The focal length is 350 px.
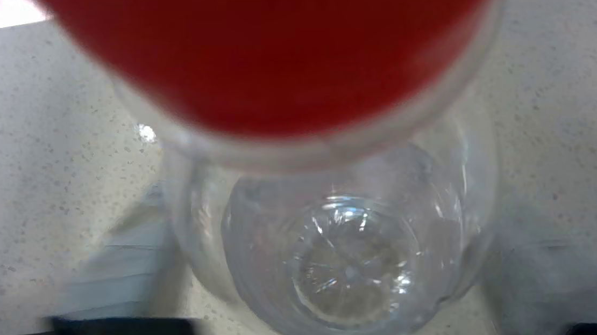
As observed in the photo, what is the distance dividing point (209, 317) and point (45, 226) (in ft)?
0.47

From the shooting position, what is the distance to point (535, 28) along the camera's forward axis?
0.25 meters

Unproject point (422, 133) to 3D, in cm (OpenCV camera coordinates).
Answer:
(7.2, -2.0, 20.2)

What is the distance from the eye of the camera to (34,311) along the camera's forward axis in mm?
216

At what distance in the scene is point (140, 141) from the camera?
10.04 inches

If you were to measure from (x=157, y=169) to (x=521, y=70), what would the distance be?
26.3cm

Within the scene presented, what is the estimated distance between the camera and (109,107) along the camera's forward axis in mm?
272

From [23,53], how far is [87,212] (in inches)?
7.16

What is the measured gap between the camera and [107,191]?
243mm

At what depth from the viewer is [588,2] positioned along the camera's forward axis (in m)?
0.26

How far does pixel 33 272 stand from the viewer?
0.23 meters

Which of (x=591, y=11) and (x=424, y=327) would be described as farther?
(x=591, y=11)

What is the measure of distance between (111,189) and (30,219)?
61 millimetres

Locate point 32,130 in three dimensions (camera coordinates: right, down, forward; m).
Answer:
(-0.212, -0.030, 0.274)

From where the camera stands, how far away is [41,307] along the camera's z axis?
217mm

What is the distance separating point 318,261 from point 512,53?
203mm

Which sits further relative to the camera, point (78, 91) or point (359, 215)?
point (78, 91)

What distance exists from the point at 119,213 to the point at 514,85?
0.931ft

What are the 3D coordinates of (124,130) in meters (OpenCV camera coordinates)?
(-0.131, -0.028, 0.262)

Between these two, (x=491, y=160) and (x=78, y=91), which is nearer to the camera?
(x=491, y=160)

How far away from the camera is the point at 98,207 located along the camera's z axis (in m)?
0.24
